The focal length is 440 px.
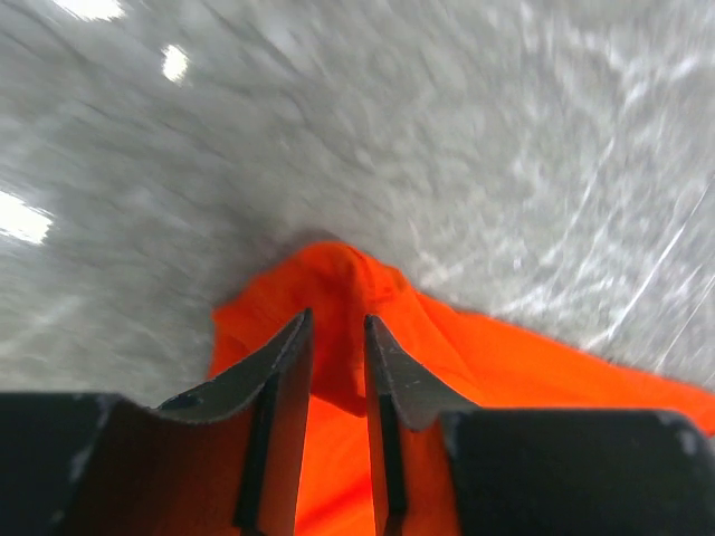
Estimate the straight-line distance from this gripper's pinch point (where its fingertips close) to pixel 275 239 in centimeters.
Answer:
5.7

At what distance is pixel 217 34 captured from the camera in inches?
5.85

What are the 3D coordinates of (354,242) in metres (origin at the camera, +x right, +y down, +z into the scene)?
(-0.001, -0.013, 0.207)

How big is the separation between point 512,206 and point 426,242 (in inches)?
2.27

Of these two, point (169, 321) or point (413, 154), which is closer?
point (169, 321)

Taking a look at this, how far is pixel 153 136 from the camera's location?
0.15 m

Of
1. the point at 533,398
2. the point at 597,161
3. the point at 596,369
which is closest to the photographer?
the point at 597,161

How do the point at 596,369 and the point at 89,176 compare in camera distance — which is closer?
the point at 89,176

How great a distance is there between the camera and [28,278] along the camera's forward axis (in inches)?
6.00

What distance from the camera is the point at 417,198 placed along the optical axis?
0.698ft

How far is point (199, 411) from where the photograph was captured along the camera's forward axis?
0.07 m

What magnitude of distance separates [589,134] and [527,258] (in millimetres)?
78

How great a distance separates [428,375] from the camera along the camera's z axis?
0.301 feet

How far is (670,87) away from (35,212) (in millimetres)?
335

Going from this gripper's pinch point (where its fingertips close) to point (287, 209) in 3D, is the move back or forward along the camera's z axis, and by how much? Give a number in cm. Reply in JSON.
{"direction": "forward", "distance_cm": 3.6}

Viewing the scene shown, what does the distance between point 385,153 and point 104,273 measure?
0.12 metres

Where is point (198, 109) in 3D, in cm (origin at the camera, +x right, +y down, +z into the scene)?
(-5.6, -5.8, 15.5)

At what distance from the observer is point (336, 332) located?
20.0cm

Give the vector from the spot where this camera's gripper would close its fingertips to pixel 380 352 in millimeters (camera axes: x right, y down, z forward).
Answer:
(12, 2, -42)

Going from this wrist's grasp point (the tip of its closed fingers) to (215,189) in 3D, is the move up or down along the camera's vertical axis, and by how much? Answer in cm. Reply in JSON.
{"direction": "up", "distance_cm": 4.9}

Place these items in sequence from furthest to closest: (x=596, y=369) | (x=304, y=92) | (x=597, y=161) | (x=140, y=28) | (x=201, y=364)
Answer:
(x=596, y=369) > (x=597, y=161) > (x=201, y=364) > (x=304, y=92) > (x=140, y=28)

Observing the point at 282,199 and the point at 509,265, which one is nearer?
the point at 282,199

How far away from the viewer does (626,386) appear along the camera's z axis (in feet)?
1.24

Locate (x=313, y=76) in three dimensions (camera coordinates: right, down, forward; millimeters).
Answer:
(-16, -75, 168)

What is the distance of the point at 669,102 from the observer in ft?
0.88

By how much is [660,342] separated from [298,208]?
377mm

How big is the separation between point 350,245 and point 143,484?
0.17 meters
